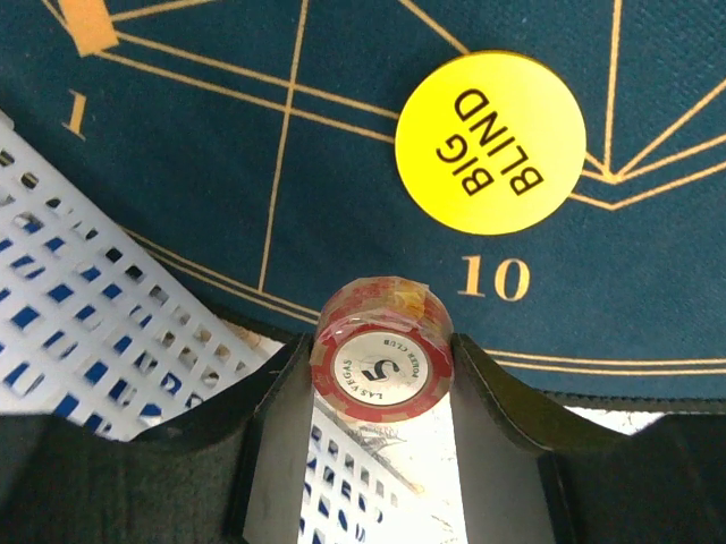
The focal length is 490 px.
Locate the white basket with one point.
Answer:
(13,261)

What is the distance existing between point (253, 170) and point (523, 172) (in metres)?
0.09

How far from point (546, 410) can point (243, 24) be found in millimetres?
123

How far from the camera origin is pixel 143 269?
0.18 metres

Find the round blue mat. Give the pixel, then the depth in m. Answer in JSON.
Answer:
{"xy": [251, 136], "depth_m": 0.154}

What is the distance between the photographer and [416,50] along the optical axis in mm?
126

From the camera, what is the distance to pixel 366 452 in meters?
0.24

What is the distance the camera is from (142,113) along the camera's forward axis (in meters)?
0.16

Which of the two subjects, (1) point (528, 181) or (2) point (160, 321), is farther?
(2) point (160, 321)

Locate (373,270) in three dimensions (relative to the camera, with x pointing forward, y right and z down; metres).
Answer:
(0.170, 0.004, -0.001)

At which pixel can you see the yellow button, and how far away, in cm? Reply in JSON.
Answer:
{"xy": [491, 142], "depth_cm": 12.8}

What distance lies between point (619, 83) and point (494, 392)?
83 millimetres

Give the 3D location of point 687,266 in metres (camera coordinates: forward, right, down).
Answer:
(0.137, 0.096, -0.001)

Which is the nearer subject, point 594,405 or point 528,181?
point 528,181

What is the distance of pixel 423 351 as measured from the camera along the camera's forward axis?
12.8 cm

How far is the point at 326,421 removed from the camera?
8.68 inches

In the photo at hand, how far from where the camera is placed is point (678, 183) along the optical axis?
0.12 meters

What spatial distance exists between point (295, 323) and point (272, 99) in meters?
0.09

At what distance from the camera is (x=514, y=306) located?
162 millimetres

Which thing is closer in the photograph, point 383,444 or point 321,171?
point 321,171
